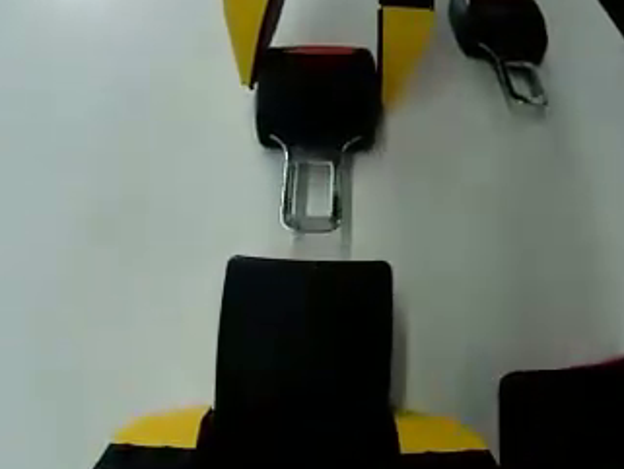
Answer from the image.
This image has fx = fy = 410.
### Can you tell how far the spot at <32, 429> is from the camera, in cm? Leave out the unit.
12.4

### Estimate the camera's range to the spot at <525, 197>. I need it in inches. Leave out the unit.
6.2

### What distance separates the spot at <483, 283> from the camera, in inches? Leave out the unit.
5.7

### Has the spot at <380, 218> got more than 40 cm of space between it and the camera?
Nope.

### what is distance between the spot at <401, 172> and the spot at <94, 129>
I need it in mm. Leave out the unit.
150

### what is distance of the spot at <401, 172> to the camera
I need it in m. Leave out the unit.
0.165

